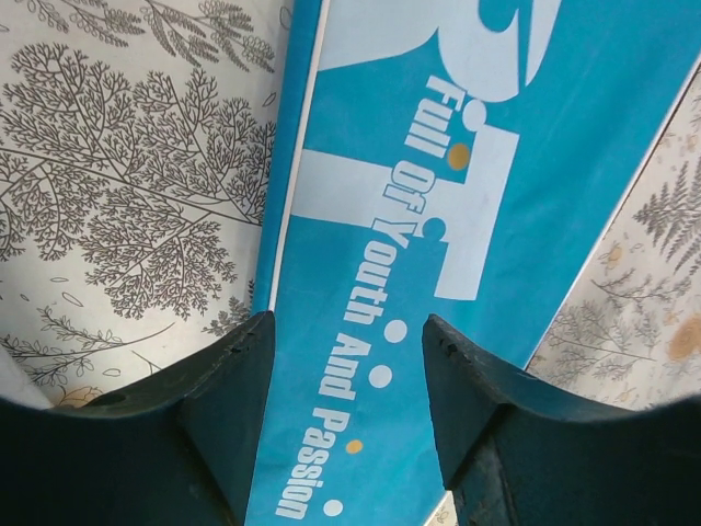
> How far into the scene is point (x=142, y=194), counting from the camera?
17.3 cm
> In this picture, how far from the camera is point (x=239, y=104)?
17.5 cm
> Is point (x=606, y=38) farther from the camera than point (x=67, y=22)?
yes
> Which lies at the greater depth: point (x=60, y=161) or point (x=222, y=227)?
point (x=222, y=227)
